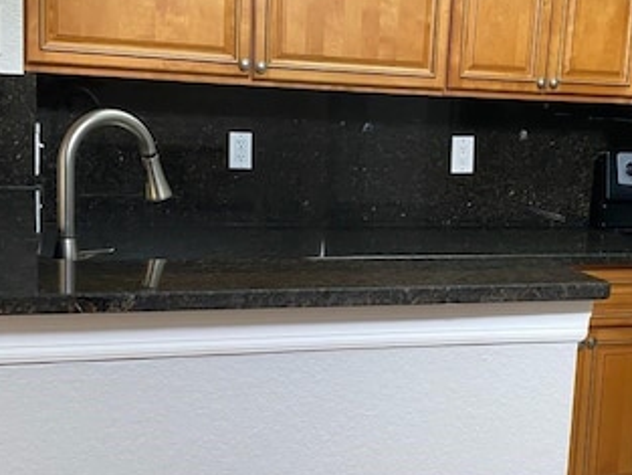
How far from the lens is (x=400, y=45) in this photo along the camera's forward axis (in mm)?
2745

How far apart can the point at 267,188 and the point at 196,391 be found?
1679 millimetres

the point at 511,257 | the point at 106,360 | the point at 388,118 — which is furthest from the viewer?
the point at 388,118

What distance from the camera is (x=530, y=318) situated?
1.45 m

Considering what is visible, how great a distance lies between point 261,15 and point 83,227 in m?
0.82

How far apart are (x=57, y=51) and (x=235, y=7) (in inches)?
19.2

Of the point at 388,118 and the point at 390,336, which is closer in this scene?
the point at 390,336

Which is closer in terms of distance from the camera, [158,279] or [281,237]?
[158,279]

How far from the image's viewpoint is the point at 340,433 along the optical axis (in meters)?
1.41

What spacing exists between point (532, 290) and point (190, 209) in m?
1.69

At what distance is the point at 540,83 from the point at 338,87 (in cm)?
65

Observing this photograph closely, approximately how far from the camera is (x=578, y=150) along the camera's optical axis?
10.5 ft

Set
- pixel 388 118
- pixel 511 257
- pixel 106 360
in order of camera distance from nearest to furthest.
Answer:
pixel 106 360 < pixel 511 257 < pixel 388 118

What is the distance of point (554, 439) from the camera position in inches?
58.8

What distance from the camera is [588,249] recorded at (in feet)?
9.05

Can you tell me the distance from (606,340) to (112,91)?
5.50ft

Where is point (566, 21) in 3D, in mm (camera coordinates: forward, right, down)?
(2831, 778, -671)

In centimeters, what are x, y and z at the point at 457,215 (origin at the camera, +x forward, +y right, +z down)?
(315, 49, -8)

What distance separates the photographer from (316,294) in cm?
132

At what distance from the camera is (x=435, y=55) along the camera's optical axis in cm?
277

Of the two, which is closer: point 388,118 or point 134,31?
point 134,31

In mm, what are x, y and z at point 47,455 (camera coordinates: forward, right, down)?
(1314, -372, 304)

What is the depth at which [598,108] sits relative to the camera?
3.18 m
